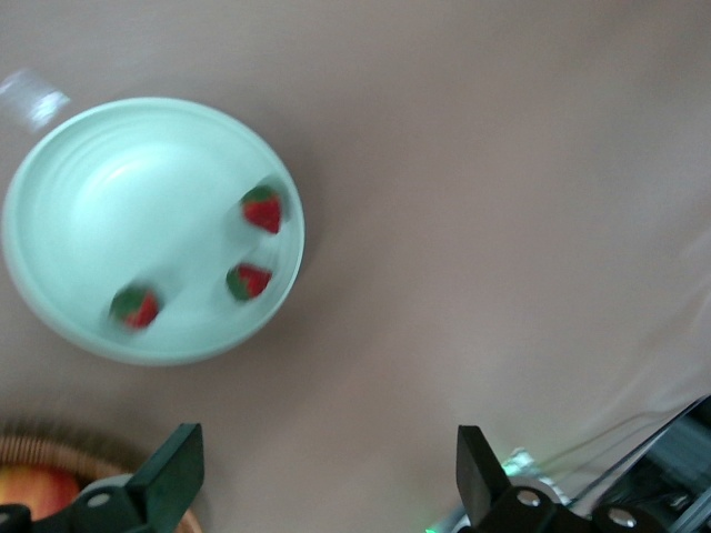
- finger alignment to the strawberry located at (260, 204) (inches; use signs: + is right and down): -2.6, -3.9
- finger alignment to the plate located at (124, 197) (inches; positive means right and down): -6.3, -4.1
- finger alignment to the red apple (inches; positive means right and down): -8.5, 4.2
- end effector to the strawberry located at (260, 204) axial (inches): 7.0
- TCP to the red apple along tool axis (inches): 5.3
- the plate located at (124, 197) distance along gripper axis (inches): 6.2
